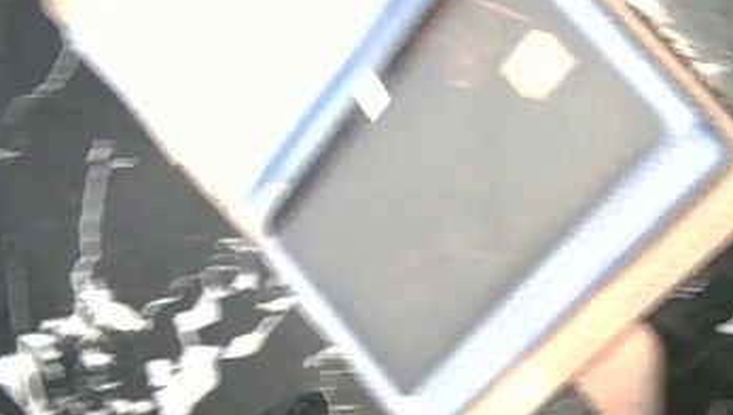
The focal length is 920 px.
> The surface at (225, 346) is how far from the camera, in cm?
25 cm
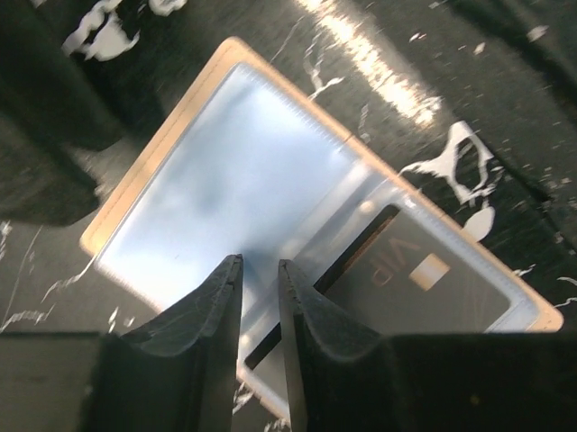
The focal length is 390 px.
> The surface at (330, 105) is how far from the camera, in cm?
15 cm
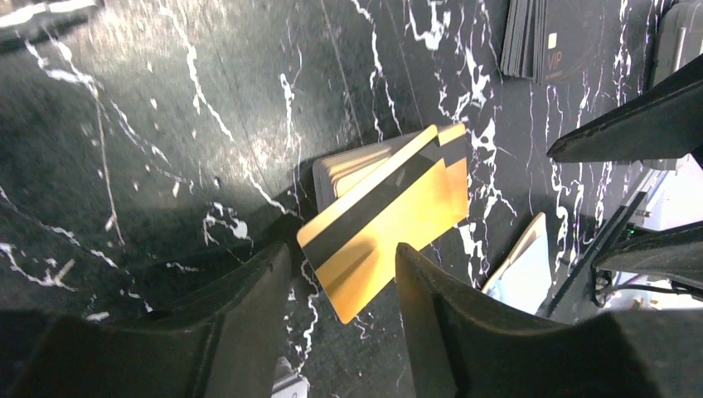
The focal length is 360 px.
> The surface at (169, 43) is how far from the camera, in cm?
11 cm
